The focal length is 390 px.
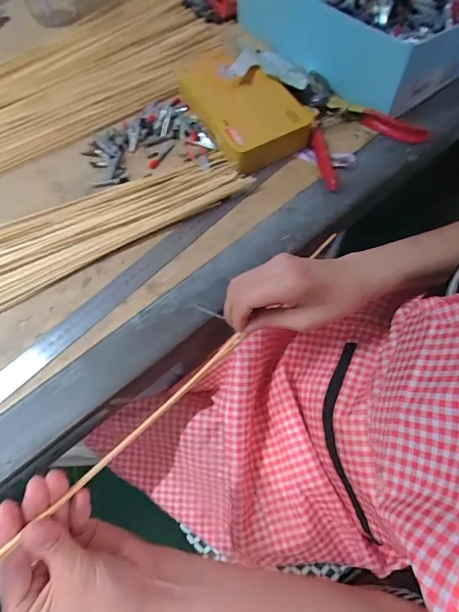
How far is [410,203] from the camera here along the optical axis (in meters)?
0.47

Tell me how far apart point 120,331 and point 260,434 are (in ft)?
0.67

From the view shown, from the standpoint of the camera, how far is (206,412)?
46.8cm

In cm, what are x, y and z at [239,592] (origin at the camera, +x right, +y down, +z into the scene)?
(0.7, 22.2, 29.9)

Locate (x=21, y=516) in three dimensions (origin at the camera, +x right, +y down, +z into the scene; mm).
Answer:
(-129, 131, 239)

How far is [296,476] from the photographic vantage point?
16.22 inches

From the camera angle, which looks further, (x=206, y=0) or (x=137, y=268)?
(x=206, y=0)

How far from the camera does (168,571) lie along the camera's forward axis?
290mm

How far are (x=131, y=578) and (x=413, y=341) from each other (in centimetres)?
27.8

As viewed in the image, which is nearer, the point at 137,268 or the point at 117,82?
the point at 137,268

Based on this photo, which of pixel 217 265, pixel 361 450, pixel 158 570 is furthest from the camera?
pixel 217 265

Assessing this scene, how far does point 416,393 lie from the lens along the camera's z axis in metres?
0.28

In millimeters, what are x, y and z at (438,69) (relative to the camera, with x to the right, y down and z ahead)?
(254, -287, 467)

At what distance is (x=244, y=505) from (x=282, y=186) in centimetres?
37.7

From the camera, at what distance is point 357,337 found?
0.42 m

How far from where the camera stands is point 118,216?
445mm

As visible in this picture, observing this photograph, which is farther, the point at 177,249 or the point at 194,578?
the point at 177,249

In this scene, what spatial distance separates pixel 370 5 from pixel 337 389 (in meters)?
0.52

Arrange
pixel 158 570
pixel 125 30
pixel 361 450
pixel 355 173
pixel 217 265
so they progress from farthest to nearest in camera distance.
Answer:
1. pixel 125 30
2. pixel 355 173
3. pixel 217 265
4. pixel 361 450
5. pixel 158 570

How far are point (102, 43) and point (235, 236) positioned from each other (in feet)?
1.33

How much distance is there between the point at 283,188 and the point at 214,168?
88 mm

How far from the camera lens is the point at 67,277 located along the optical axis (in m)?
0.43

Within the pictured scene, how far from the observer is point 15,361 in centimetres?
39.6
